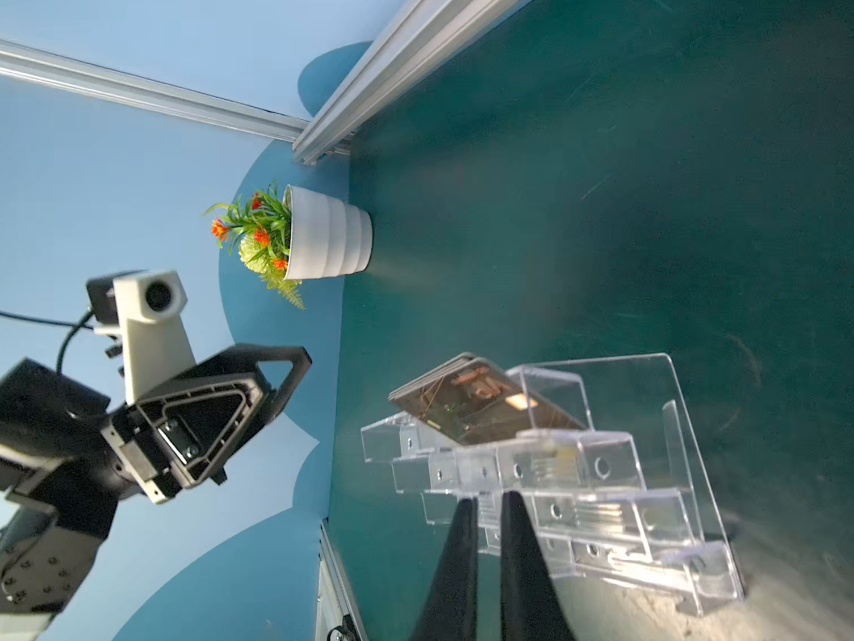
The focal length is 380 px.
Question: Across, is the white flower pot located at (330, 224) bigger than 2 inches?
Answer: Yes.

